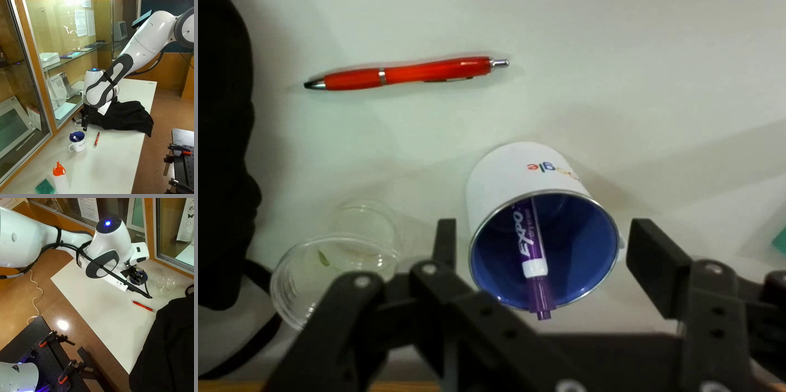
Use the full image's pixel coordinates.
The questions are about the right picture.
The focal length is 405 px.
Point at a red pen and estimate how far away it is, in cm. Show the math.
Location: (409, 74)
Opposite edges: (304, 85), (508, 63)
Size in pixels = √((508 - 304)² + (85 - 63)²) = 205 px
Actual size ≈ 13.7 cm
Distance = focal length · actual size / size in pixels = 405 · 13.7 / 205 = 27.1 cm
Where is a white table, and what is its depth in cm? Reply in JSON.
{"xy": [635, 61], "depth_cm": 28.6}
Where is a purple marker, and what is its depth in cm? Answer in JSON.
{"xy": [533, 238], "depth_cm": 28.9}
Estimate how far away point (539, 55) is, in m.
0.279
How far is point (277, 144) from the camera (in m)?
0.296
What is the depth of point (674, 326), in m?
0.430
